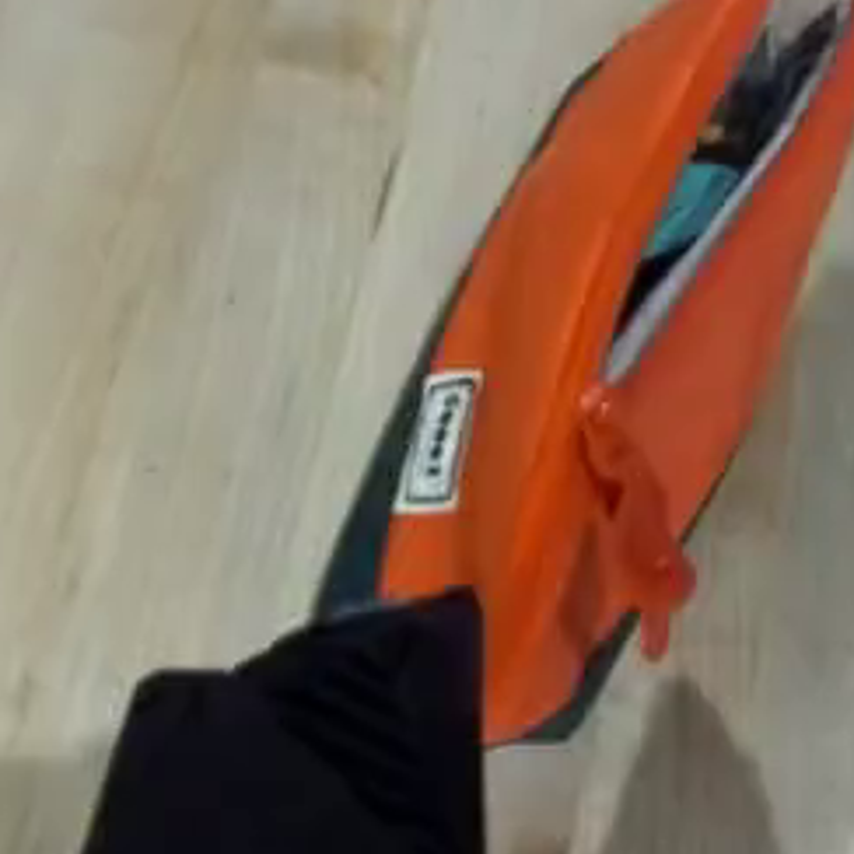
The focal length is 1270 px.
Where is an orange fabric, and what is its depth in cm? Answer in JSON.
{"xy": [596, 463], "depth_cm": 27.0}
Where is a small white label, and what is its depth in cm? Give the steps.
Location: (449, 390)
Opposite edges: (424, 513), (452, 373)
Size in pixels = √((452 − 424)² + (513 − 373)²) = 143 px
Real size ≈ 3.7 cm
Depth = focal length × real size / size in pixels = 1270 × 3.7 / 143 = 32.9 cm
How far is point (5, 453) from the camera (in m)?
0.33
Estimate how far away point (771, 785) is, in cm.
35.9
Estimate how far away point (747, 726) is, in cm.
36.2
